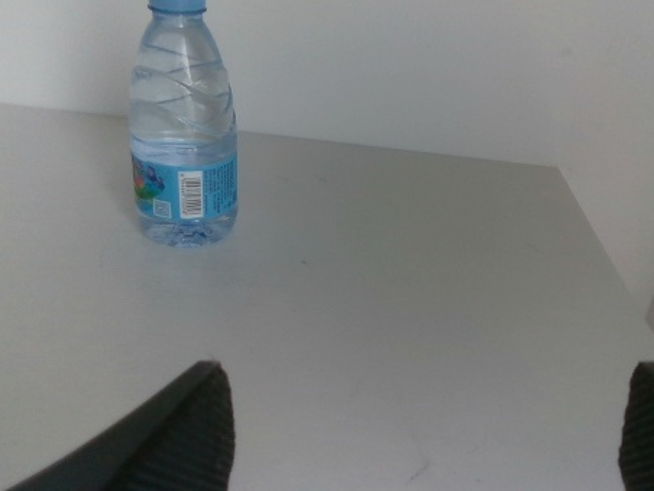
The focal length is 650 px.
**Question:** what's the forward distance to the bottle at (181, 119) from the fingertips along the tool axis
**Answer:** I'd say 30.1 cm.

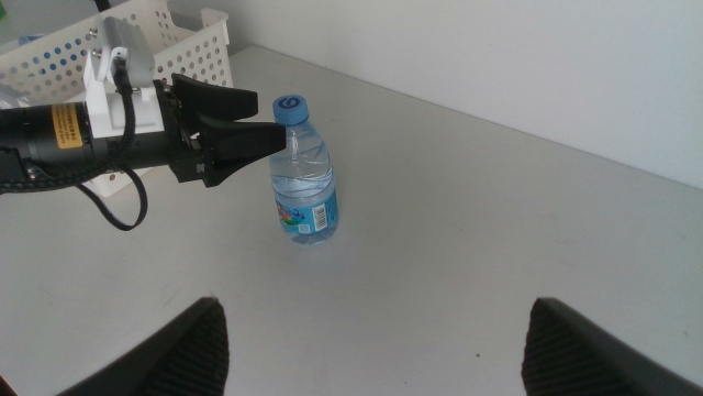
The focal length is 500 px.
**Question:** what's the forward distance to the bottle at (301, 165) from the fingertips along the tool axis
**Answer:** I'd say 35.0 cm.

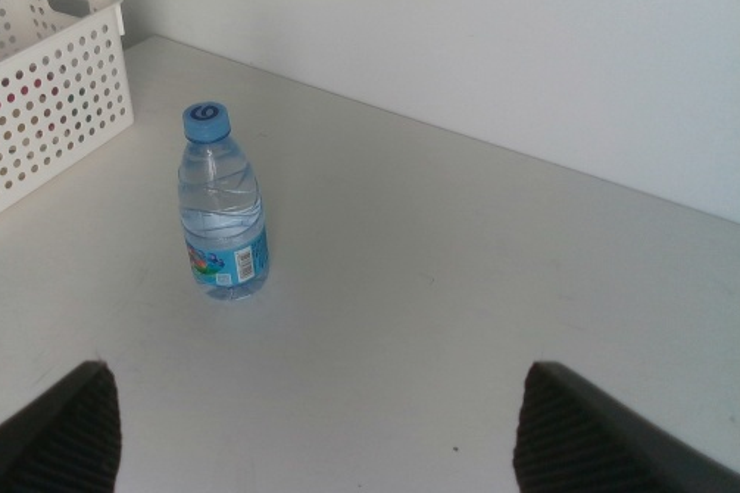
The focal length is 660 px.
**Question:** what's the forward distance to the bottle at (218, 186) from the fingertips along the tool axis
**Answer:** I'd say 34.9 cm.

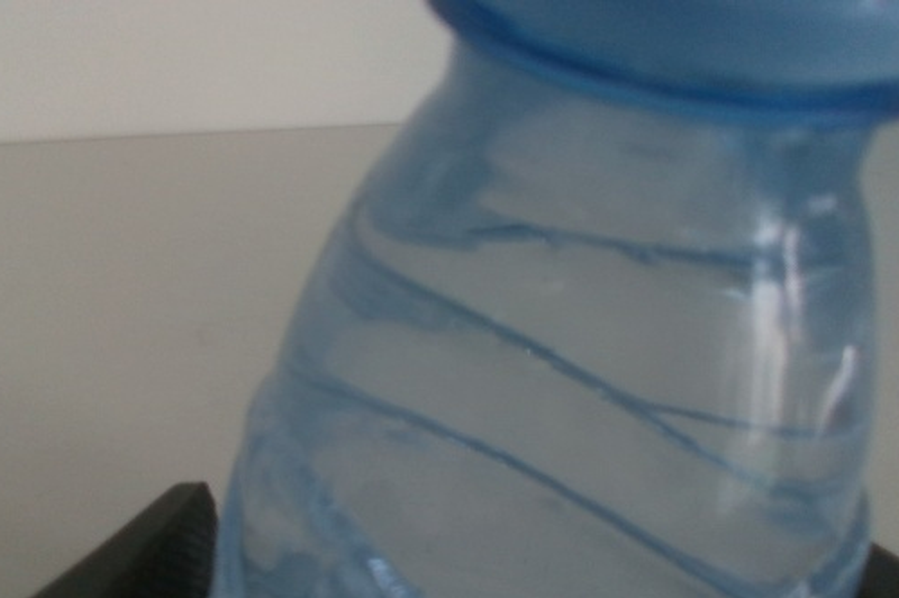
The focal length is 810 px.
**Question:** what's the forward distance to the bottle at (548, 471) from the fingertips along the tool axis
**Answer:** I'd say 9.5 cm.

